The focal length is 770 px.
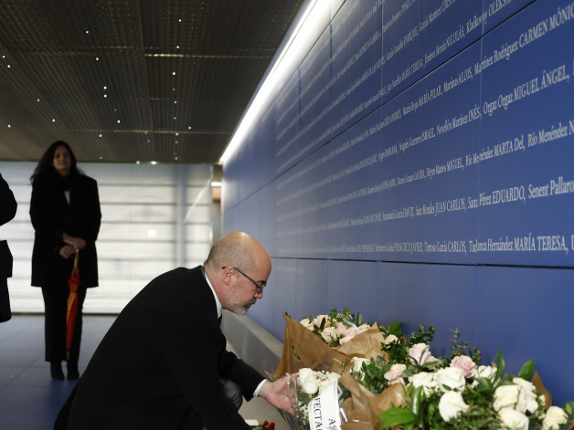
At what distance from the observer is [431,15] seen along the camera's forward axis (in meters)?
2.81

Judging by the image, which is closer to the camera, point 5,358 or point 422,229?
point 422,229

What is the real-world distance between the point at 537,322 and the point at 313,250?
3.06 meters

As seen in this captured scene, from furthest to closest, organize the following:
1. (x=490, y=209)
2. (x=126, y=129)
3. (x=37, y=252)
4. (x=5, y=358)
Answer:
(x=126, y=129), (x=5, y=358), (x=37, y=252), (x=490, y=209)

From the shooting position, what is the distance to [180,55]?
6324 mm

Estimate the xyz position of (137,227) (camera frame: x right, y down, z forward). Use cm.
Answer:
(-276, 24, 1411)

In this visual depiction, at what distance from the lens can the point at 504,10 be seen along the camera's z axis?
2.20 metres

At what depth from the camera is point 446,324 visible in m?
2.71

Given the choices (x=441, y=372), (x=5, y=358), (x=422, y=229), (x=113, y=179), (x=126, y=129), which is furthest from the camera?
(x=113, y=179)

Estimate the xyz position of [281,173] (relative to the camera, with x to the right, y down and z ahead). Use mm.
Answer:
(-52, -347, 6526)

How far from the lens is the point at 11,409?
4815 millimetres

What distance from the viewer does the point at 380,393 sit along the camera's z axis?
195 centimetres

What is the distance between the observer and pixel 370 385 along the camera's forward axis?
212cm

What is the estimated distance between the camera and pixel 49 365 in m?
6.82

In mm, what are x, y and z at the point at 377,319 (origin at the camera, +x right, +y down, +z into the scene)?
(408, 470, 3527)

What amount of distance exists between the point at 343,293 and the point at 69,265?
9.19 feet

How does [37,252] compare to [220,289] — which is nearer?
[220,289]

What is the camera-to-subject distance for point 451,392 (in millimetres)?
1701

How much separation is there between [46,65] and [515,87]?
5306 mm

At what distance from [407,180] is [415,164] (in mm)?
120

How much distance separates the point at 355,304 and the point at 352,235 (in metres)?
0.35

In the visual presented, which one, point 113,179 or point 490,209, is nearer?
point 490,209

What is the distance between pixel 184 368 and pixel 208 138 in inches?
352
